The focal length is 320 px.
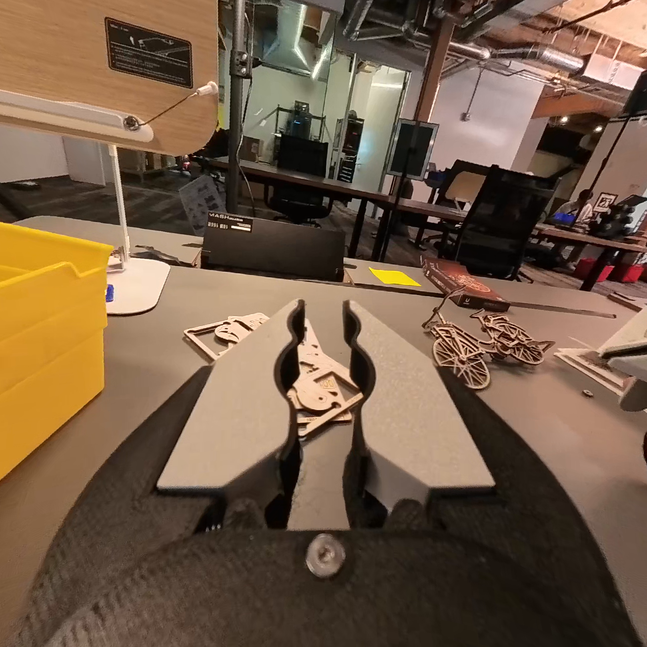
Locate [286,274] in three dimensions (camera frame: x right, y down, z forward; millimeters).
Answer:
(-68, -90, 598)

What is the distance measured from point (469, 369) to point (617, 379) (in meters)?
0.20

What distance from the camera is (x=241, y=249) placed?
0.58 metres

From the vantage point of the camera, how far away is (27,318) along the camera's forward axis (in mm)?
150

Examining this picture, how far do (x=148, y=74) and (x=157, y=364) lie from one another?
0.896 feet

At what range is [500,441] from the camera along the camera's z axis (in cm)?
7.1

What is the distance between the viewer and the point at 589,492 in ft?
0.73

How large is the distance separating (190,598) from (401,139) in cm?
235.5

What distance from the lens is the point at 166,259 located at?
469 millimetres

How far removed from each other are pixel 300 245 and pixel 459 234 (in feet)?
6.11

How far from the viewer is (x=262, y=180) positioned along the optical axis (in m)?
2.40

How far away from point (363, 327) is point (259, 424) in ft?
0.17

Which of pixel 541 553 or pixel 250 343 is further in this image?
pixel 250 343

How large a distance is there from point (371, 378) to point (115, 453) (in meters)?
0.07

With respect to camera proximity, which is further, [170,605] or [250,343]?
[250,343]

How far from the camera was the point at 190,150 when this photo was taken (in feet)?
1.13

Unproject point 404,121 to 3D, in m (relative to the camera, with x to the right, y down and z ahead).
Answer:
(0.490, -1.214, 1.982)

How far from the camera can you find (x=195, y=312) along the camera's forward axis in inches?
14.00

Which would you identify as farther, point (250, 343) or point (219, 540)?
point (250, 343)

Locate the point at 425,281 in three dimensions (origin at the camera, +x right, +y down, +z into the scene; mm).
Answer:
(201, -83, 636)

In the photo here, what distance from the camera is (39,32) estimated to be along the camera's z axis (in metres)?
0.28
